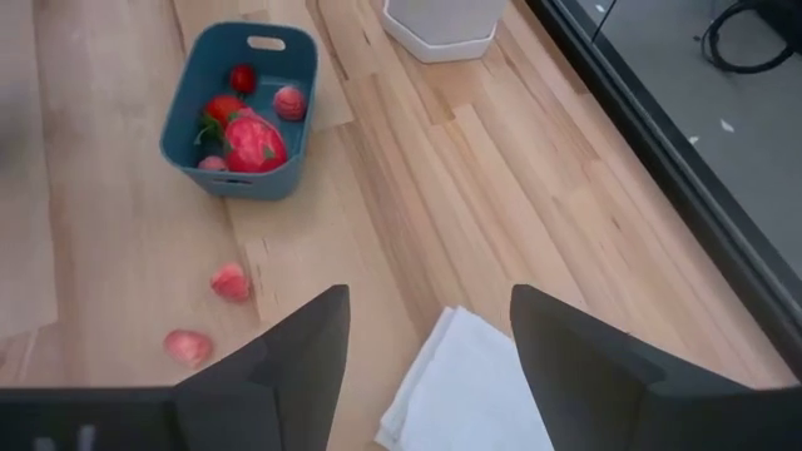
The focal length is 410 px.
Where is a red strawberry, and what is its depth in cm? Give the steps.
Location: (229, 281)
Endpoints: (218, 269), (247, 299)
Span in pixels = sqrt((247 - 218)^2 + (299 - 269)^2) = 42 px
Physical span ≈ 3.1 cm
Depth = focal length * physical span / span in pixels = 410 * 3.1 / 42 = 30.3 cm
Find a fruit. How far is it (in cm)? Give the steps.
Location: (288, 100)
Endpoints: (290, 87), (290, 119)
Span in pixels = 119 - 87 = 32 px
Physical span ≈ 2.9 cm
Depth = focal length * physical span / span in pixels = 410 * 2.9 / 32 = 37.2 cm
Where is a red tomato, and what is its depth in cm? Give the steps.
Location: (255, 143)
Endpoints: (226, 140), (282, 140)
Span in pixels = 282 - 226 = 56 px
Physical span ≈ 4.3 cm
Depth = focal length * physical span / span in pixels = 410 * 4.3 / 56 = 31.5 cm
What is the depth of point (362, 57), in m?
0.432
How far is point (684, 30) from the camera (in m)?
1.730
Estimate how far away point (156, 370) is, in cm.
29.5
